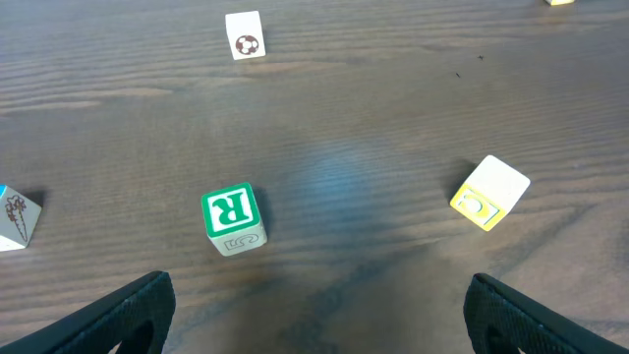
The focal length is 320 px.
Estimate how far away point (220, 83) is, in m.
0.287
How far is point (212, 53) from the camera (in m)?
0.311
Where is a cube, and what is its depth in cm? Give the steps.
Location: (21, 210)
Edge pixels: (20, 194), (20, 248)
Apparent size = 248 - 194 = 54 px
True size ≈ 3.4 cm
Depth = focal length * true size / apparent size = 320 * 3.4 / 54 = 20.1 cm
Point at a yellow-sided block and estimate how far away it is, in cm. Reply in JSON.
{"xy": [482, 210], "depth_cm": 19.8}
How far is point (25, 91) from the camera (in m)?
0.284
